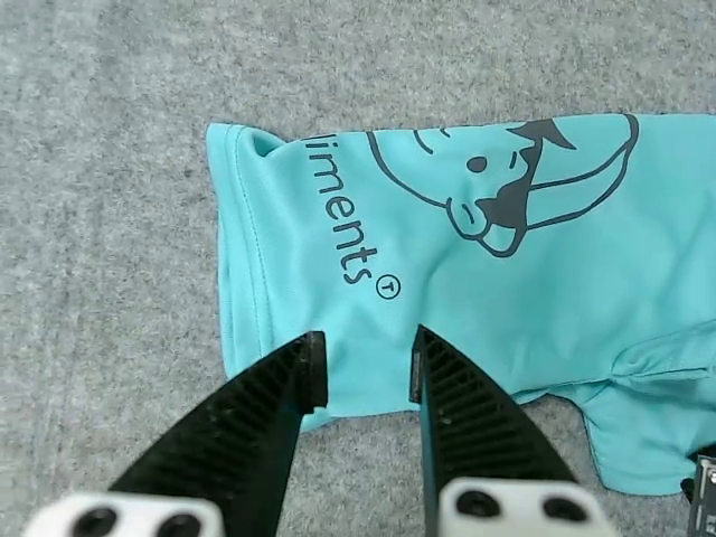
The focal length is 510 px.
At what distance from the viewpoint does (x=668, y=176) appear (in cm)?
25.5

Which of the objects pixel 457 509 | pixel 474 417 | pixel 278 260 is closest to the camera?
pixel 457 509

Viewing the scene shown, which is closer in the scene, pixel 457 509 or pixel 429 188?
pixel 457 509

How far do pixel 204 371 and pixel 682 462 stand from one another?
24.0 cm

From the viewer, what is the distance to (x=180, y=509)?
71 millimetres

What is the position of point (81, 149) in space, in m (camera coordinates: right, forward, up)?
(-0.124, 0.240, 0.054)

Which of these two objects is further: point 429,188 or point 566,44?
point 566,44

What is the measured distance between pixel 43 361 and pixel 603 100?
0.308 metres

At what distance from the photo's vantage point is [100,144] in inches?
9.50

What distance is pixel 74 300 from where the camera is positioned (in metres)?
0.234

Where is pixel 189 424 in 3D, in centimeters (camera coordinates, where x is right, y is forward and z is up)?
(-2.9, 9.5, -3.0)

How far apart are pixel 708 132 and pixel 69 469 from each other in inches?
13.64

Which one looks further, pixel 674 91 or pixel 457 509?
pixel 674 91

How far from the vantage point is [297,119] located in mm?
255

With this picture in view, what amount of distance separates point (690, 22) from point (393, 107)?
0.182 metres

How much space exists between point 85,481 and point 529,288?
8.72 inches

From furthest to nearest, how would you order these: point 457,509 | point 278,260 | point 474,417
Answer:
point 278,260 → point 474,417 → point 457,509

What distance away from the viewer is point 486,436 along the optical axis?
0.092 m

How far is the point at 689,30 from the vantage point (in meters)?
0.286

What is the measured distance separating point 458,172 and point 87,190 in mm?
174

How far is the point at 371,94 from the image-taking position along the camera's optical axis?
261mm

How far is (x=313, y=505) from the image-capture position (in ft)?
0.782

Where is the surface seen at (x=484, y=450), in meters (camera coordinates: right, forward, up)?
(0.024, 0.088, -0.032)
